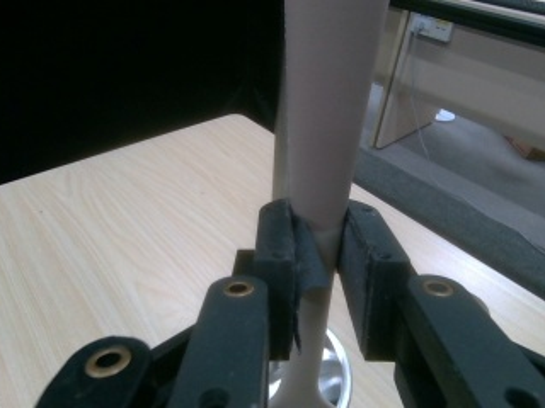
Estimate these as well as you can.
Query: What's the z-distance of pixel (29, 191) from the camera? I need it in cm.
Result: It's about 52.5 cm away.
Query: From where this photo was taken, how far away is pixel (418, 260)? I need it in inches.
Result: Depth: 18.8 in.
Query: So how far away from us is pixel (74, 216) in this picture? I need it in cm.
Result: Maybe 49.2 cm.
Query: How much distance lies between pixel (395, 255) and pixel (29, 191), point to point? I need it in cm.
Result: It's about 58.1 cm.
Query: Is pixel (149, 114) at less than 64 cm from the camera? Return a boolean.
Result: false
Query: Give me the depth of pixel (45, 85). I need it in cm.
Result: I'd estimate 87.1 cm.
